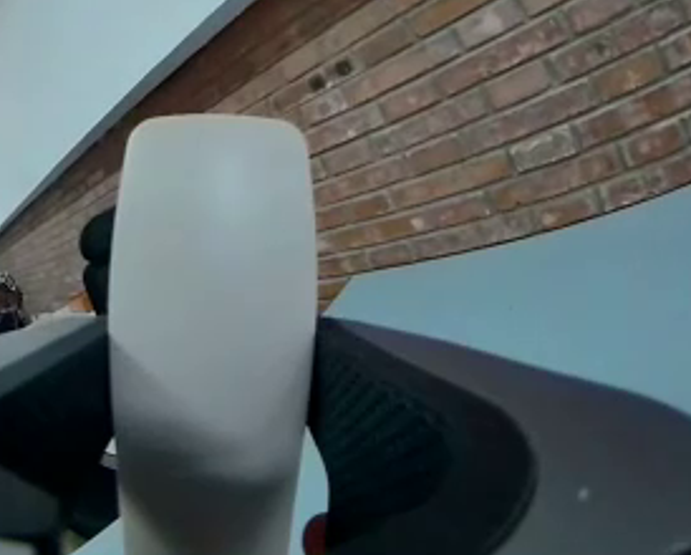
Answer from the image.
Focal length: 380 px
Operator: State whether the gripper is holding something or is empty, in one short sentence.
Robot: The gripper is holding something.
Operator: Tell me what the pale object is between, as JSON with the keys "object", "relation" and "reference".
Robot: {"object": "pale object", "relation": "between", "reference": "dark gripper fingers"}
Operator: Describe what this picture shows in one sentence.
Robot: A smooth, pale, rounded object is held between two dark gripper fingers, with a brick wall and light blue surfaces in the background.
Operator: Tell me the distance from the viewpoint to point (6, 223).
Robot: 77.2 in.
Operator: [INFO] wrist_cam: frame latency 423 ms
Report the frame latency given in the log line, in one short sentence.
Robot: The frame latency is 423 ms.
